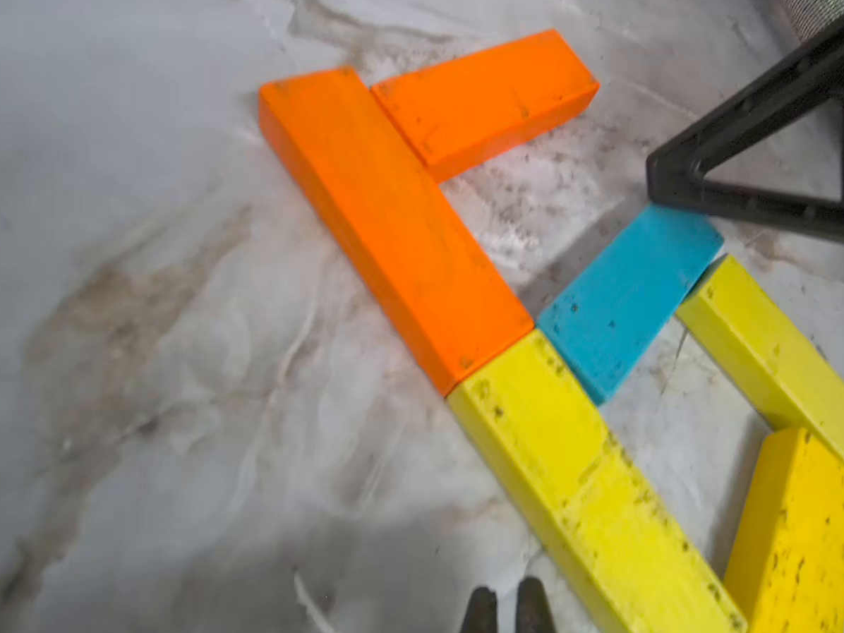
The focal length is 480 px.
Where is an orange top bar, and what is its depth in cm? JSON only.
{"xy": [480, 99], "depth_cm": 15.3}
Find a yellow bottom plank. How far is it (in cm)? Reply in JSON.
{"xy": [788, 598], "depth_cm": 12.8}
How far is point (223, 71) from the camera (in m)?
0.136
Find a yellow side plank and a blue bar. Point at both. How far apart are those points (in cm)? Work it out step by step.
Yellow side plank: pixel (788, 370), depth ≈ 16.4 cm
Blue bar: pixel (625, 296), depth ≈ 14.6 cm
Difference in the image plane ≈ 6.6 cm
Depth difference = 16.4 − 14.6 = 1.8 cm
Total distance = √(difference in the image plane² + depth difference²) = √(6.6² + 1.8²) = 6.8 cm
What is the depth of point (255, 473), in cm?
10.3
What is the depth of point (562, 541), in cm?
11.2
